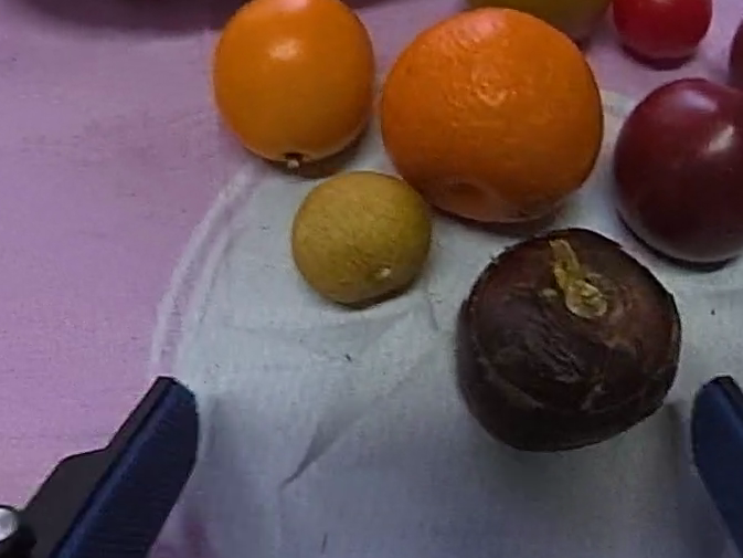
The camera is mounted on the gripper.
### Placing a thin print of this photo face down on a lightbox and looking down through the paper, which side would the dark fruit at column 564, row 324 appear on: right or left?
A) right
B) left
B

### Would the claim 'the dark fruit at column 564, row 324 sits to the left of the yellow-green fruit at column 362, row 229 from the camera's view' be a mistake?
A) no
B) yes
B

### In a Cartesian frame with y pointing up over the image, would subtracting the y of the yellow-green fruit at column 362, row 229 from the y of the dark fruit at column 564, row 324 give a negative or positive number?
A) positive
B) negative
B

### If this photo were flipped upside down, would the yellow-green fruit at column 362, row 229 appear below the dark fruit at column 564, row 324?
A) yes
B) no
A

